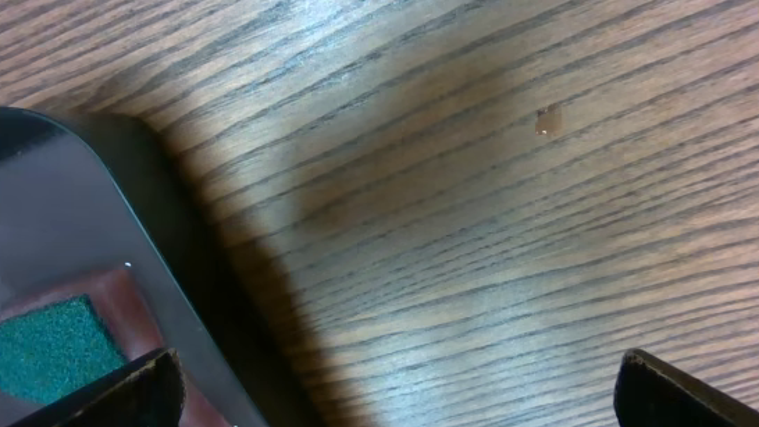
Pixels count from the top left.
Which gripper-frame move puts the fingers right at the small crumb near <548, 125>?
5.2 centimeters to the right; 3.2 centimeters up; 8.3 centimeters forward.
